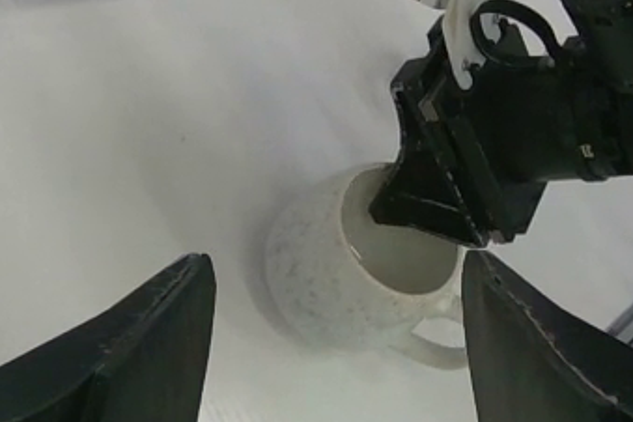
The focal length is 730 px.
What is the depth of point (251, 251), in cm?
42.3
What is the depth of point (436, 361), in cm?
45.7
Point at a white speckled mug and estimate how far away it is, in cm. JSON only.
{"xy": [355, 282], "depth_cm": 34.9}
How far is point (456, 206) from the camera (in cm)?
35.6
